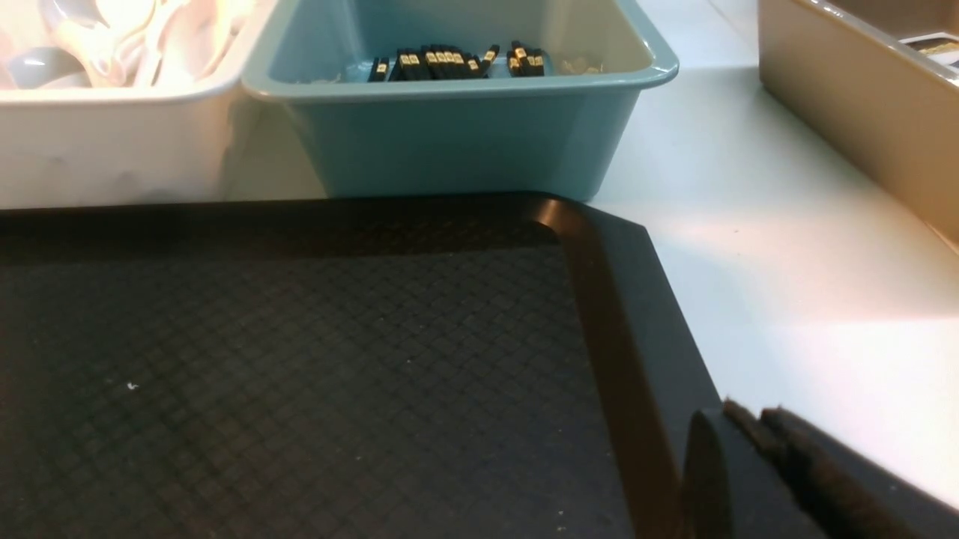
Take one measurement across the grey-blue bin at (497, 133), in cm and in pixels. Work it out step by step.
Physical size ≈ 18.9 cm
Edges: (264, 99), (636, 99)
Size in the image = 636 - 264 = 372 px
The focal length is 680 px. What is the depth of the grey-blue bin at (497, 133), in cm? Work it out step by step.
Depth = focal length × physical size / size in the image = 680 × 18.9 / 372 = 34.5 cm
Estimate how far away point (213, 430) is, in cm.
27.7
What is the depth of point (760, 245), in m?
0.391
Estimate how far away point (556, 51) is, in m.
0.577
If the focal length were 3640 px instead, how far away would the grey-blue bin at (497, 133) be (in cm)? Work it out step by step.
Depth = focal length × physical size / size in the image = 3640 × 18.9 / 372 = 184.9 cm
